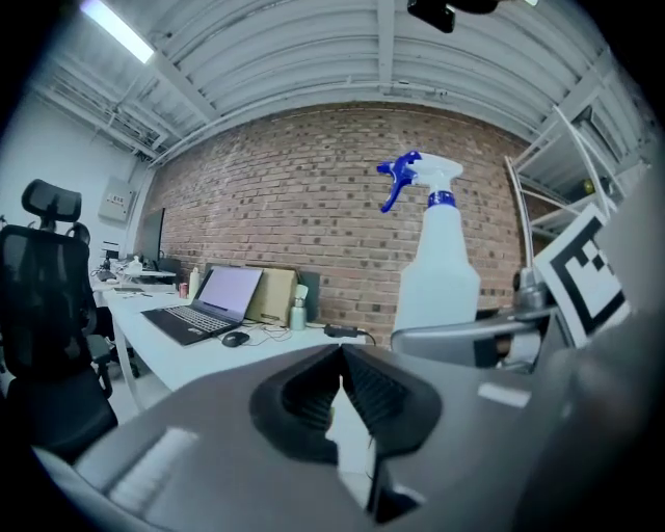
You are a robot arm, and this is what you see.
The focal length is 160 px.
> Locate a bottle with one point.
439,282
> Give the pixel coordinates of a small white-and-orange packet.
No small white-and-orange packet in view.
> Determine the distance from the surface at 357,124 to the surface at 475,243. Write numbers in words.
One hundred sixteen centimetres.
